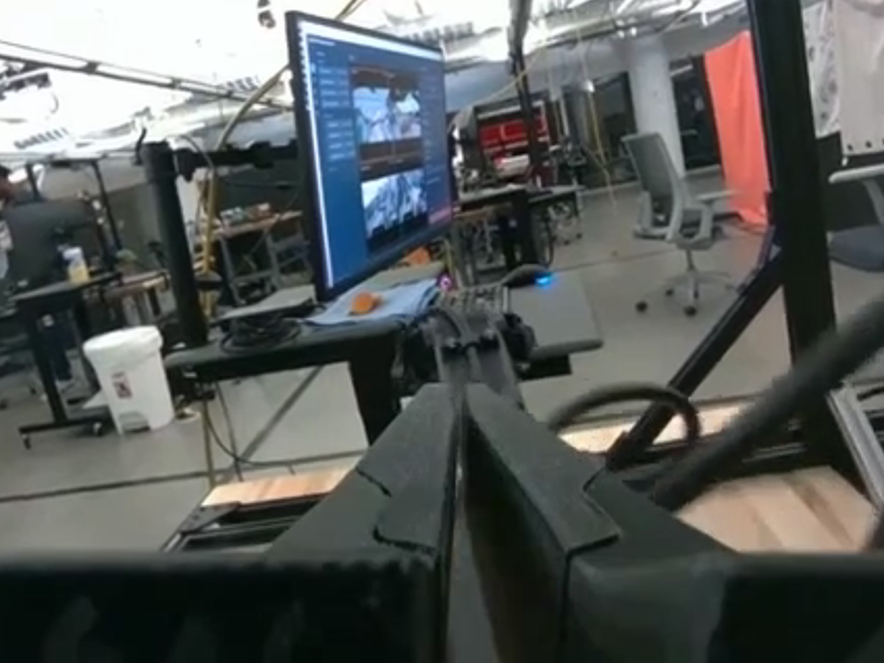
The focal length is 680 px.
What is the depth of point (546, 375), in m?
1.141
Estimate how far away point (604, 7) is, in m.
5.056
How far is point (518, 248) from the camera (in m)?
4.487
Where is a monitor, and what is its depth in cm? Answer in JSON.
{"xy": [369, 77], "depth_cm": 117.1}
